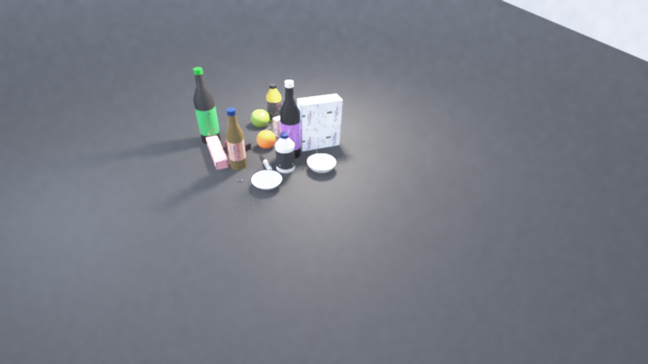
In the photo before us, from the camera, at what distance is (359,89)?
1.897 metres

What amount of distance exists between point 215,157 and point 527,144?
1326 mm

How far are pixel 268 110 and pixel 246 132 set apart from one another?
150mm

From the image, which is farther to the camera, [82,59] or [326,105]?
[82,59]

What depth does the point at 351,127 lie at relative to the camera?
1.544 metres

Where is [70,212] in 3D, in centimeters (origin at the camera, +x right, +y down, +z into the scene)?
(-78.9, 9.6, 104.1)

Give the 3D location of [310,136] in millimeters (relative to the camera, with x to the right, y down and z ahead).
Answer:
(-53, -184, 1337)

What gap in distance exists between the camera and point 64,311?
2.573 ft

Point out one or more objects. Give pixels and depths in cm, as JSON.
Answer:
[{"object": "bottle", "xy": [235, 141], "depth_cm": 117.6}, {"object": "bowl", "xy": [266, 180], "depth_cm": 120.2}, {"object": "box", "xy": [217, 152], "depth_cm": 127.1}]

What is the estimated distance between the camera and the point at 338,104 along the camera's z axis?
4.254ft

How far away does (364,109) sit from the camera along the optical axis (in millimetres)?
1699

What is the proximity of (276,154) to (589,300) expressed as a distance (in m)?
1.012

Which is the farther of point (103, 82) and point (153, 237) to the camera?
point (103, 82)

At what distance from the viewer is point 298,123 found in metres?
1.242

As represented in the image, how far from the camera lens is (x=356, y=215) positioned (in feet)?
3.541

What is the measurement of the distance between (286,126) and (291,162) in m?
0.135

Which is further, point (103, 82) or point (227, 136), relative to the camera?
point (103, 82)

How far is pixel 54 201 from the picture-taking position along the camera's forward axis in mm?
1077
